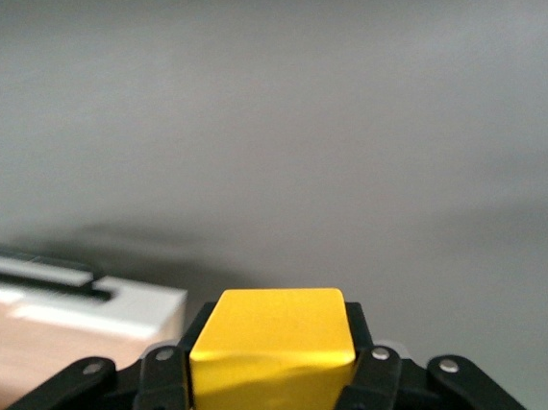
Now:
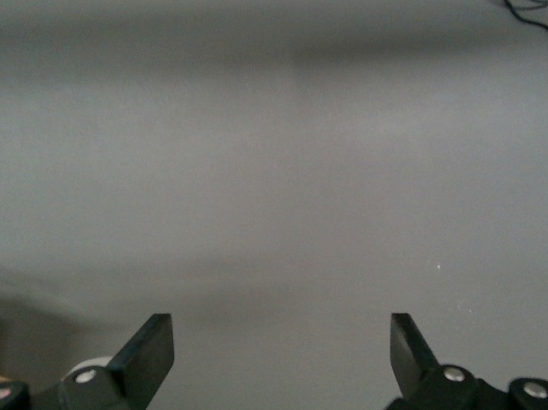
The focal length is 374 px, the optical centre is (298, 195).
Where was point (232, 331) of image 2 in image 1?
[433, 270]
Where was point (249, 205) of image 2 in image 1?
[456, 124]
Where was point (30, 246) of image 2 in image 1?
[195, 200]
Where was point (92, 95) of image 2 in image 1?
[259, 6]
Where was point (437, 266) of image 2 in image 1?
out of view
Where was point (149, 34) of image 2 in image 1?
out of view
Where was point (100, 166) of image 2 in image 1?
[274, 96]
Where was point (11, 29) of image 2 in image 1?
out of view
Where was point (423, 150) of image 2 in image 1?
out of view
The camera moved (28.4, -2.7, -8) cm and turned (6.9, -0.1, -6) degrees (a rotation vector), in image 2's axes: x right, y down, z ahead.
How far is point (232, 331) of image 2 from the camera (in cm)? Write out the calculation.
In image 1: (433, 270)
Lens distortion: small
Without the rotation = (433, 270) rotated by (-6.9, 0.1, 6) degrees = (427, 333)
Parallax in x = 427 - 232 = 195 px
Pixels from centre = 427 - 298 = 129 px
Depth = (focal length · move right - pixels from centre · move ahead) / parallax = (374 · 28.4 - 129 · (-8)) / 195 = (10621.6 - (-1032)) / 195 = 11653.6 / 195 = 59.8 cm
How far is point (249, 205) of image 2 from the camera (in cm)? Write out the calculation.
In image 1: (456, 124)
Lens distortion: small
Without the rotation = (456, 124) rotated by (-6.9, 0.1, 6) degrees = (459, 186)
Parallax in x = 459 - 249 = 210 px
Pixels from centre = 459 - 298 = 161 px
Depth = (focal length · move right - pixels from centre · move ahead) / parallax = (374 · 28.4 - 161 · (-8)) / 210 = (10621.6 - (-1288)) / 210 = 11909.6 / 210 = 56.7 cm
